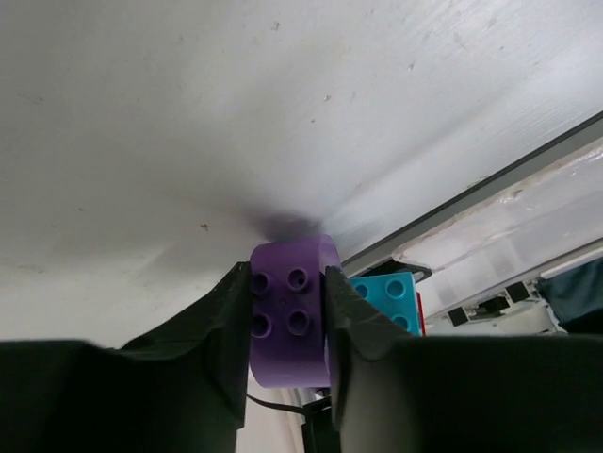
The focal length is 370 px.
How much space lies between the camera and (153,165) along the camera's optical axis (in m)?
0.107

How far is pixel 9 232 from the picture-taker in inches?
4.46

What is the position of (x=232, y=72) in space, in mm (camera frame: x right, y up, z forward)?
(-17, 38, 88)

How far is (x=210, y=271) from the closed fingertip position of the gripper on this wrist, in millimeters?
58

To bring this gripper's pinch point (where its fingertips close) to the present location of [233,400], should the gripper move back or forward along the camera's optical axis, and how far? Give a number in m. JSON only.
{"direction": "back", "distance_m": 0.044}

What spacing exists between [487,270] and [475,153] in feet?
1.067

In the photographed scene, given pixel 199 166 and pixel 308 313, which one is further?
pixel 308 313

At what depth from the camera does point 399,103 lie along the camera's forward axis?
0.384ft

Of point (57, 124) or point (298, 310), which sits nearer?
point (57, 124)

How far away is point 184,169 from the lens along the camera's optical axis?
4.46 inches

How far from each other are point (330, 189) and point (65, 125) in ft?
0.311

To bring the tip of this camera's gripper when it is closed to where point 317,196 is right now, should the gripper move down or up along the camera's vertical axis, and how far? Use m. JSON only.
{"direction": "up", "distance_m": 0.031}

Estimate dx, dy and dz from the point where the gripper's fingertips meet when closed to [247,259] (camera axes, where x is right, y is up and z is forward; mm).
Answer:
(-23, 2, 41)

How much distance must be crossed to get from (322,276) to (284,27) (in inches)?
3.47

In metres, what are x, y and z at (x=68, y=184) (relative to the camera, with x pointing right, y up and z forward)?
(-0.067, 0.013, 0.103)

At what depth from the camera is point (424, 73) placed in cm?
10.8

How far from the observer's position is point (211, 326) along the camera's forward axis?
0.283 ft

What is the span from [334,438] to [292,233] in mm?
173

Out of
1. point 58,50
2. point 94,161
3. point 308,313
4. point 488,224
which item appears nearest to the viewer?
point 58,50

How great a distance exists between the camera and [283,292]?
142 millimetres

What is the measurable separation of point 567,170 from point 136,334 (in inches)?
11.31

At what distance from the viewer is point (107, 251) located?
141 mm

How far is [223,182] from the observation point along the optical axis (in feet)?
0.412

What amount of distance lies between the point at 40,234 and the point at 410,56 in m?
0.126

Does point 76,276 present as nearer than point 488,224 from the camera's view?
Yes

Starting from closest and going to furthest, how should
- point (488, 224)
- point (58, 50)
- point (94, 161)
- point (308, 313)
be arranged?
point (58, 50) → point (94, 161) → point (308, 313) → point (488, 224)

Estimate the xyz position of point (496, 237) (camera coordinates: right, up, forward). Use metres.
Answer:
(0.158, -0.005, 0.301)
